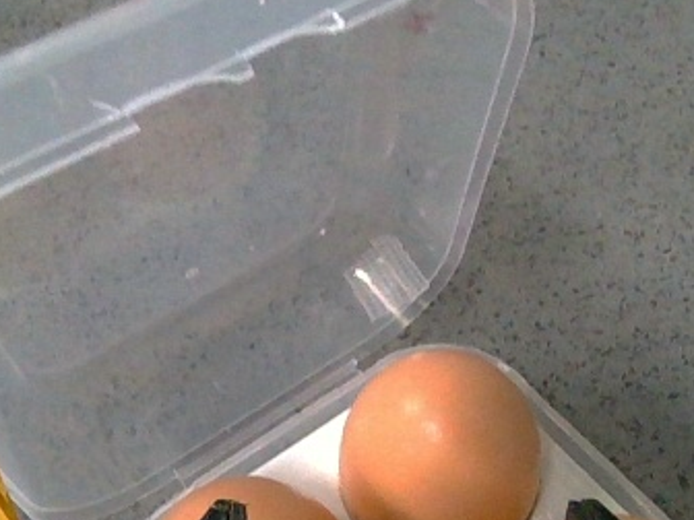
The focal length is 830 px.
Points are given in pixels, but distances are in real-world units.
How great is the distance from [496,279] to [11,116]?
183 mm

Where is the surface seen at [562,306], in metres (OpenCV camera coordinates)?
(0.064, 0.014, 0.245)

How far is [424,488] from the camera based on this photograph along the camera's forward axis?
152 mm

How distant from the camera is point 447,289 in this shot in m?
0.251

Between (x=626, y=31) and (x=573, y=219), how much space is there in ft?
0.354

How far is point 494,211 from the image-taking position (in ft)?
0.892

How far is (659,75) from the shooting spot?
315 mm

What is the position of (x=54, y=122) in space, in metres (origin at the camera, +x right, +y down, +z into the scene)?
(-0.032, -0.015, 0.090)

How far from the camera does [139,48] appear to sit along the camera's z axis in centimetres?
9.7

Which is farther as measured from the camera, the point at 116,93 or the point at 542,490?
the point at 542,490

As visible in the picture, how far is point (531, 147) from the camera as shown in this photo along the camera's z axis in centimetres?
29.2

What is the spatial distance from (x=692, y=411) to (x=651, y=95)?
135 millimetres

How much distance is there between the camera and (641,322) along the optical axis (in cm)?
23.9

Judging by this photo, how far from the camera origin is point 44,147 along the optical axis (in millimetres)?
88

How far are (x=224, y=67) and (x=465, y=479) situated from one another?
92 millimetres

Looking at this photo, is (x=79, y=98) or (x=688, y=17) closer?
(x=79, y=98)

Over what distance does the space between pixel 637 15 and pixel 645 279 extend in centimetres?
14.1

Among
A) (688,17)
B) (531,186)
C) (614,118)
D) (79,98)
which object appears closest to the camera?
(79,98)

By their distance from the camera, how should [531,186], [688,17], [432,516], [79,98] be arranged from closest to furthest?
[79,98], [432,516], [531,186], [688,17]

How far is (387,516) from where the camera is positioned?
15.6 cm

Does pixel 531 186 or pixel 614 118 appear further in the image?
pixel 614 118

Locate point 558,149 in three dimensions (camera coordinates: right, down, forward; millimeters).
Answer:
(73, -37, 291)

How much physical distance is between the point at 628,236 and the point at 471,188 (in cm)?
11.6
